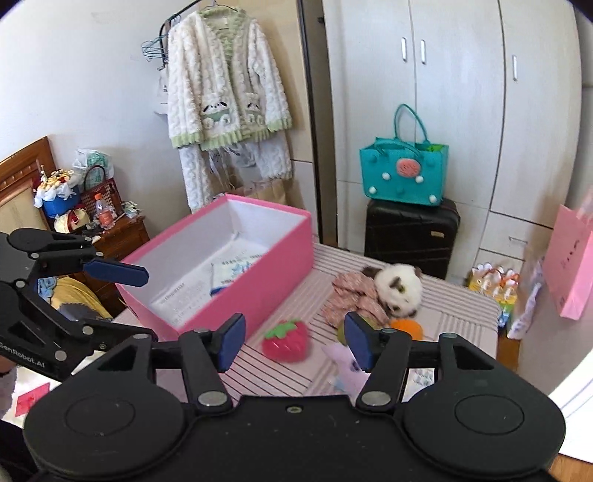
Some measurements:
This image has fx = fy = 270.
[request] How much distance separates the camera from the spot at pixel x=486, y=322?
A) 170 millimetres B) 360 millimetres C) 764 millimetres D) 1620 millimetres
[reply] B) 360 millimetres
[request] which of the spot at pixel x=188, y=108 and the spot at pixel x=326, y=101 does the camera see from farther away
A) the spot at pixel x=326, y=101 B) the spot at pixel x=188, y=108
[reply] A) the spot at pixel x=326, y=101
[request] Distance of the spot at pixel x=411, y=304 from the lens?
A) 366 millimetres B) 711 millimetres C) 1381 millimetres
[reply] A) 366 millimetres
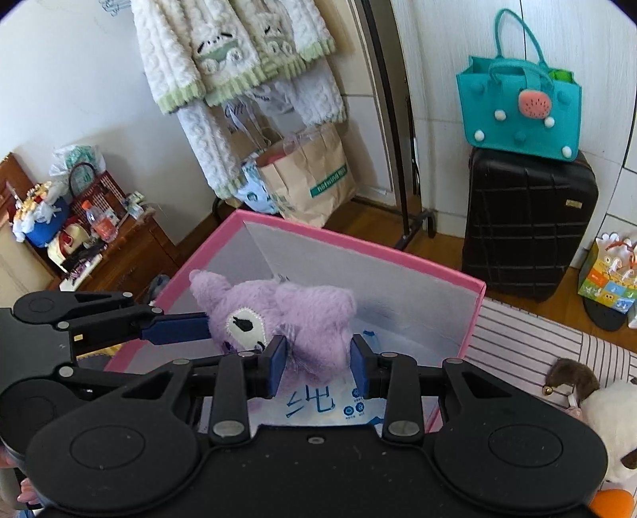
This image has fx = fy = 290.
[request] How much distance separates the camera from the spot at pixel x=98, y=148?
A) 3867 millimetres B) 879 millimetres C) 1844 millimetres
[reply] B) 879 millimetres
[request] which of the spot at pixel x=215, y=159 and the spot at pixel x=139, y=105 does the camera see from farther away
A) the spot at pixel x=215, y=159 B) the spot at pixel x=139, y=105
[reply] B) the spot at pixel x=139, y=105
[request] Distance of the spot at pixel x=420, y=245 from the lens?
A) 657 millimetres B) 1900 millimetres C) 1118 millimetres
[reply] C) 1118 millimetres
